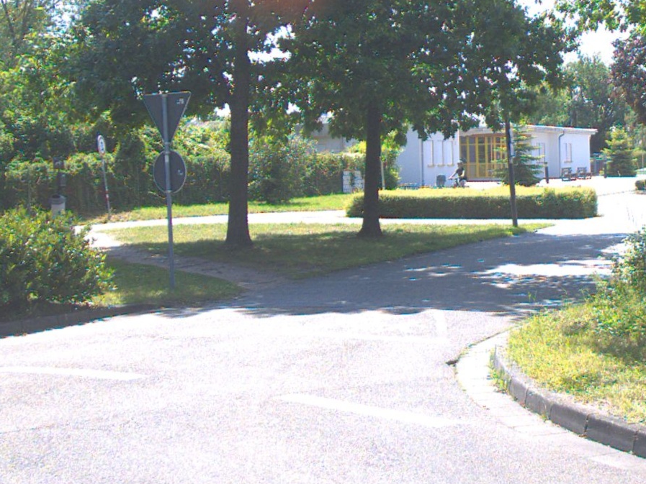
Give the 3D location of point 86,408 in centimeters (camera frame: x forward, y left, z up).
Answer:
(815, 157, -106)

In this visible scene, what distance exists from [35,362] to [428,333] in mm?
3772

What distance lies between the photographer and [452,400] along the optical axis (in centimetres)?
835

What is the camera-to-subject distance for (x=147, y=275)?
19063 millimetres

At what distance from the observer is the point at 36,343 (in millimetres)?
12037

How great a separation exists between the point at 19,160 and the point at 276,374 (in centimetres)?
2947

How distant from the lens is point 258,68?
2277 centimetres

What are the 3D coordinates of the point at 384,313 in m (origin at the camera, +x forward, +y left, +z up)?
(13.50, -0.72, -0.79)

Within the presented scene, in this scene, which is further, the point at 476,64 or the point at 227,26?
the point at 476,64

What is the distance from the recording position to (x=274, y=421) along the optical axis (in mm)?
7621

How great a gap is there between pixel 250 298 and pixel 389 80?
21.7 feet

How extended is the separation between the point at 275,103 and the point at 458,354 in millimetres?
17380

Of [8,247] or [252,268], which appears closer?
[8,247]

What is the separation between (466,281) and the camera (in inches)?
659

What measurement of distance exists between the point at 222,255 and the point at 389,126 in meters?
7.34

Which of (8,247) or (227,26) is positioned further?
(227,26)

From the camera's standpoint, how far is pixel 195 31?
911 inches

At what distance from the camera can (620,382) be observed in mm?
7921

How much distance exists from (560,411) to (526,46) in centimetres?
1918

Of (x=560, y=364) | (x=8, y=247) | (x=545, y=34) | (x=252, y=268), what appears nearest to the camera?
(x=560, y=364)

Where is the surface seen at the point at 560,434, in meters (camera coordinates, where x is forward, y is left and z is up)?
(7.34, -1.51, -1.17)

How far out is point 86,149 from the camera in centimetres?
3908

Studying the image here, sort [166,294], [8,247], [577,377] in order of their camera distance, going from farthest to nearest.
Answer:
[166,294] → [8,247] → [577,377]
